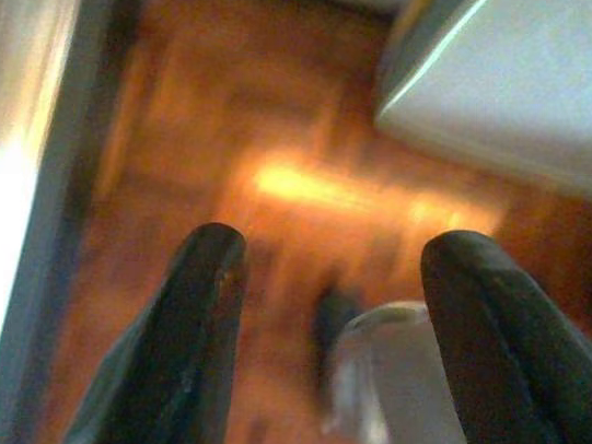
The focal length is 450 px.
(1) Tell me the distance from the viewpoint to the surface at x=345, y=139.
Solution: The surface at x=345, y=139 sits about 65.0 cm away.
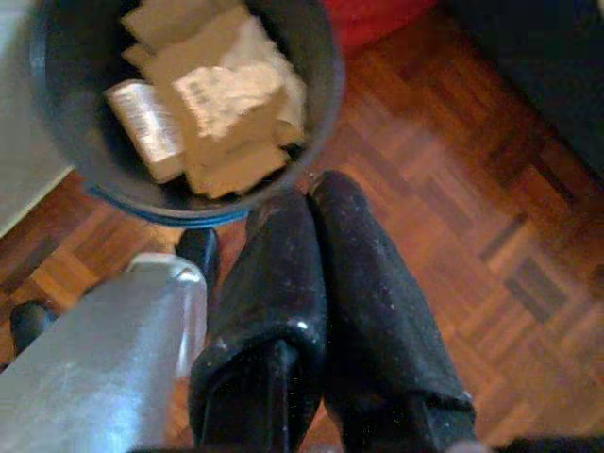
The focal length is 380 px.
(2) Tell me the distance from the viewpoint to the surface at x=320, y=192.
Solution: The surface at x=320, y=192 sits about 8.1 cm away.
